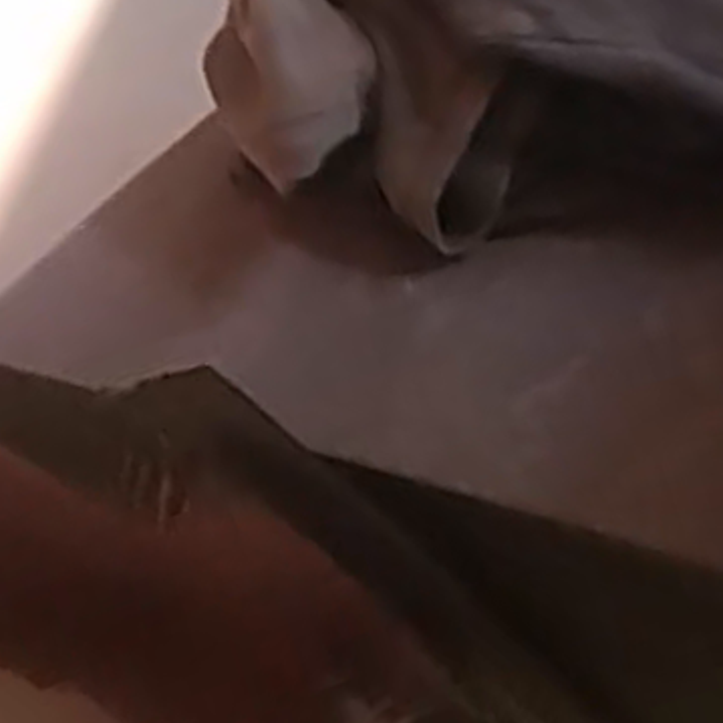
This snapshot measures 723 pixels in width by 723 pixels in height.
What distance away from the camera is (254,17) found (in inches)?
20.70

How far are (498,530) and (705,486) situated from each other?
71 mm

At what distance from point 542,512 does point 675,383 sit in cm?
7.3

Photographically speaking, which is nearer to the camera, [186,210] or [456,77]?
[456,77]

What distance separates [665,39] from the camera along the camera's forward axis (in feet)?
1.660

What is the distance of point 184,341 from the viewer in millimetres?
568

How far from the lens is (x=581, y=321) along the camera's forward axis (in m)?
0.532

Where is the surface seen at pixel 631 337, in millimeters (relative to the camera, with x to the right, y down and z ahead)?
(101, -9, 521)

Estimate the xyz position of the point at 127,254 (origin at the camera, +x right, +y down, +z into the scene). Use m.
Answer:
(-0.098, -0.045, 0.604)

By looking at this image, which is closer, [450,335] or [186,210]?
[450,335]

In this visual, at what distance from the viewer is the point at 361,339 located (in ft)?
1.792

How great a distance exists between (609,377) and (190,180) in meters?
0.222

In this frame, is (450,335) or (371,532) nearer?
(371,532)

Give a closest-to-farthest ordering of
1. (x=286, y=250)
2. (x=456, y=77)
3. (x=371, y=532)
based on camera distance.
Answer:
(x=371, y=532) < (x=456, y=77) < (x=286, y=250)

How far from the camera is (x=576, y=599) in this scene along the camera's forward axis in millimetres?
473

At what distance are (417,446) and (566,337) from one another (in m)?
0.076

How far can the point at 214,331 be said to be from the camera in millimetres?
571

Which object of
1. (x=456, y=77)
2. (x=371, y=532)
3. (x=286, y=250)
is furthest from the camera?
(x=286, y=250)

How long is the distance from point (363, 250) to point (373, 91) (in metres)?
0.069

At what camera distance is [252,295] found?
58.0cm

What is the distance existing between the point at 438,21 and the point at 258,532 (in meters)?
0.209

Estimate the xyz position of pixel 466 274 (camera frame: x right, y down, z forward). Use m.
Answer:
(0.042, -0.034, 0.557)

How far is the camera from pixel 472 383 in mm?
518
